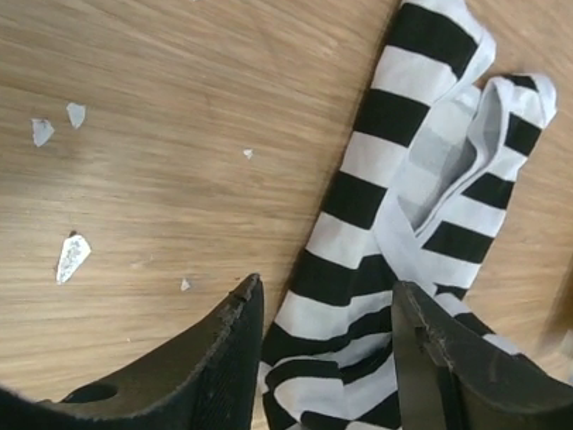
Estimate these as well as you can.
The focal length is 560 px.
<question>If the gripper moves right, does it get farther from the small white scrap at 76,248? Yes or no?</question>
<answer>yes</answer>
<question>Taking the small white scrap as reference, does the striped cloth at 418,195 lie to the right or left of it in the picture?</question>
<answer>right</answer>
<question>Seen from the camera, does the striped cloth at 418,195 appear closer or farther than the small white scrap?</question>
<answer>farther</answer>
